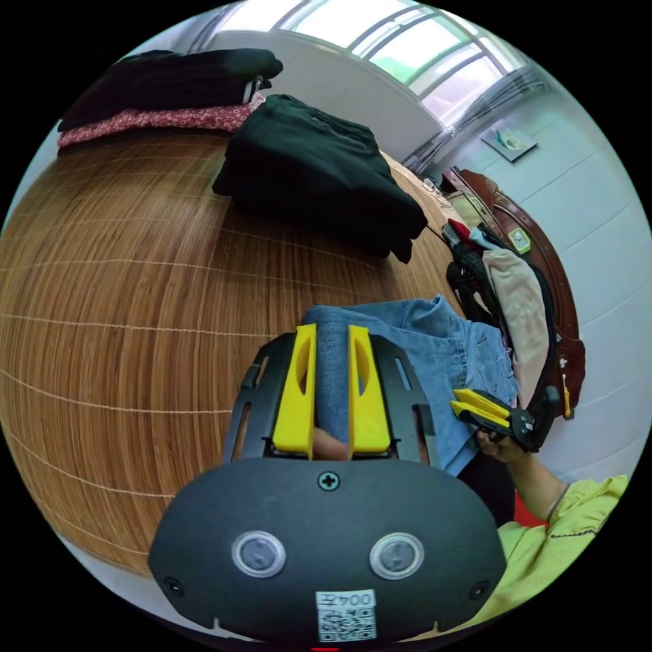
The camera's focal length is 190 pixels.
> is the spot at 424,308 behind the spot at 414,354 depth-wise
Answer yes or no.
Yes.
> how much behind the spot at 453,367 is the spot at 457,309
Approximately 192mm.
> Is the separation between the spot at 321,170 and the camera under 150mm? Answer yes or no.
No.
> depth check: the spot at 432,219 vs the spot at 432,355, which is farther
The spot at 432,219.
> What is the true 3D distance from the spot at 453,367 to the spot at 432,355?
Approximately 96mm.
